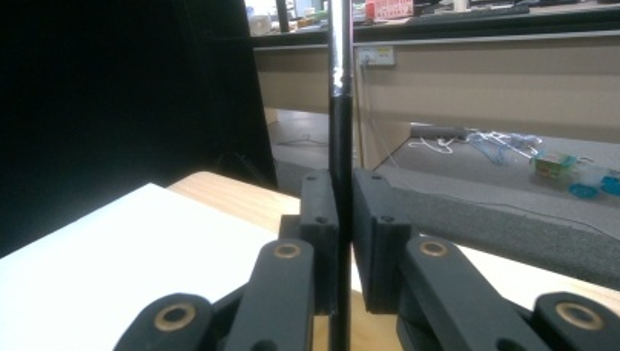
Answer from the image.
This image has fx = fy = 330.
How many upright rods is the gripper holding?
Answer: One rod
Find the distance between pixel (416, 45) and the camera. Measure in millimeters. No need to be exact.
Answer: ~1191 millimeters
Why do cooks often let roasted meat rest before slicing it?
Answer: Resting helps the meat keep more of its juices when it is cut.
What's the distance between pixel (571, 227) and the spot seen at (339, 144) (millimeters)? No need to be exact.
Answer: ~1480 millimeters
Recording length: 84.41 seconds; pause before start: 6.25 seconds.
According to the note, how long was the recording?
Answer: 84.41 seconds
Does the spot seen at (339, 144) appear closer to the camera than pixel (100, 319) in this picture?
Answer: Yes
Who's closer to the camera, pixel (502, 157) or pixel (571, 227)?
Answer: Pixel (571, 227)
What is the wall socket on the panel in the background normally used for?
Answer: It is normally used to plug in electrical devices and give them power.
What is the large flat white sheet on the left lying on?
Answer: The white sheet is lying on a light wooden tabletop.
